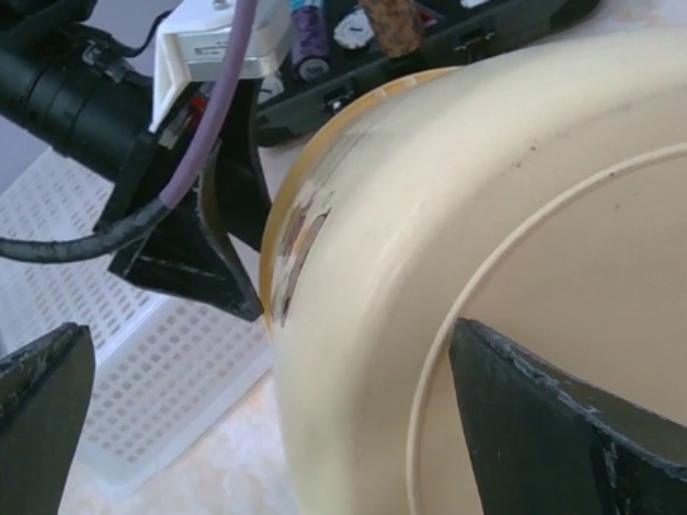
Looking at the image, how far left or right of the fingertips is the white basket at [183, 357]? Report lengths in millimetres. It comes to 78mm left.
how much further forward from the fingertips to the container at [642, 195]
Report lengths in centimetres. Approximately 1.6cm.
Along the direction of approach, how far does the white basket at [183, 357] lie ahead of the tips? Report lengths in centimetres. Looks like 18.1cm.
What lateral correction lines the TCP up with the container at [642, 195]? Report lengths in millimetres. From here, 79mm right.
